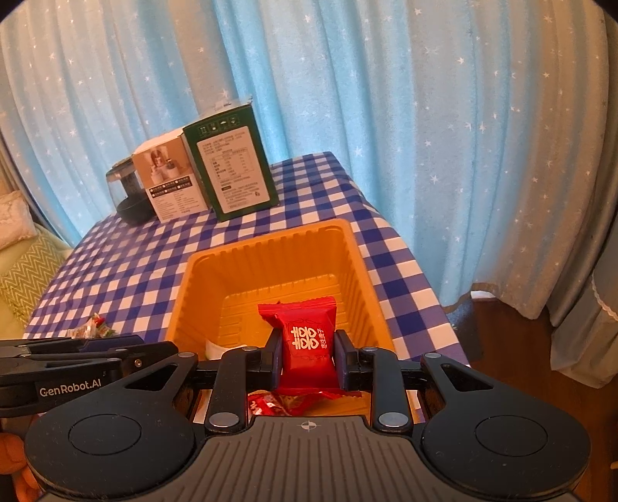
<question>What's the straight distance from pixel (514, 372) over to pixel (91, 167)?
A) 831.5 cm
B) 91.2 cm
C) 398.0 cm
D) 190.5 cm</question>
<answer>D</answer>
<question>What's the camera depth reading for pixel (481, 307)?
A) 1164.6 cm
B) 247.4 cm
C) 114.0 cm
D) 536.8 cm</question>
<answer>C</answer>
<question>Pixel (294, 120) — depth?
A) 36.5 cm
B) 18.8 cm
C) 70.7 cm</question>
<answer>C</answer>
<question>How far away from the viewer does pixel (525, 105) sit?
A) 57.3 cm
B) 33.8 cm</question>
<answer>A</answer>
